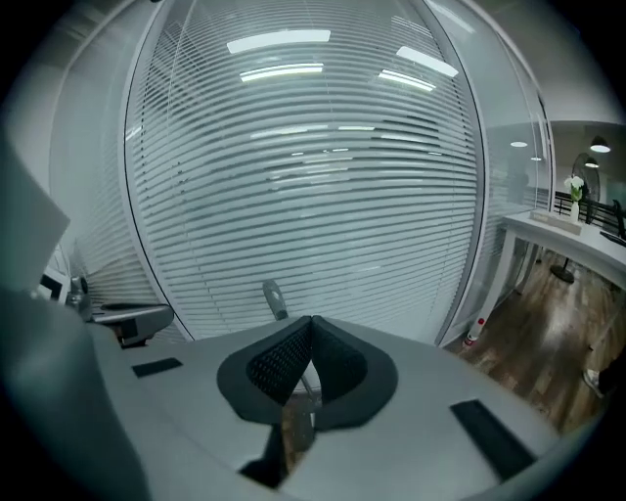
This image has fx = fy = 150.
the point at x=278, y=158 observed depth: 216 mm.
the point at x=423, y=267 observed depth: 355 mm.
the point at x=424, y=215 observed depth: 291 mm.
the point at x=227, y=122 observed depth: 178 mm.
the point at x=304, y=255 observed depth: 298 mm.
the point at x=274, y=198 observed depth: 244 mm.
